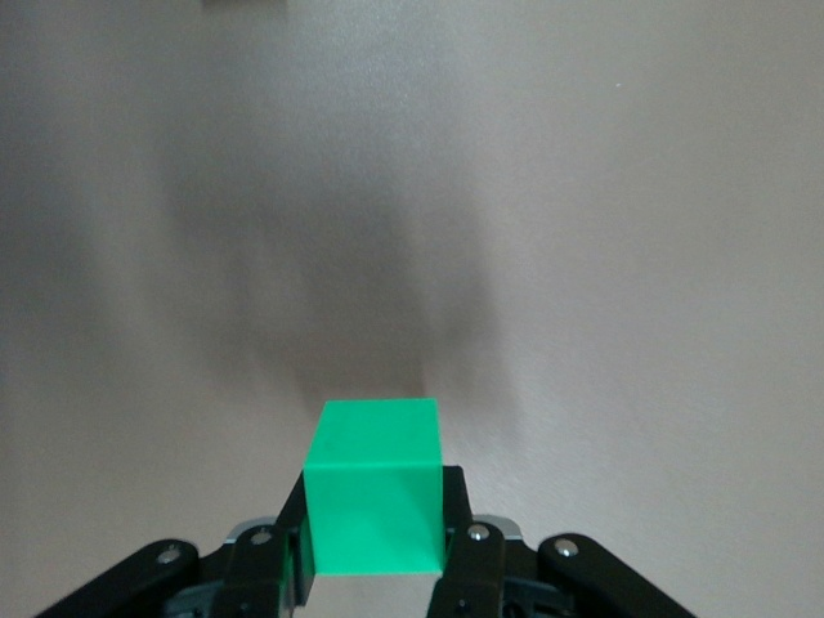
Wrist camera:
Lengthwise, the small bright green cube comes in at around 5.0 centimeters.
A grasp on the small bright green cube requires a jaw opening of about 3.4 centimeters.
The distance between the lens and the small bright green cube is 12.0 centimeters.
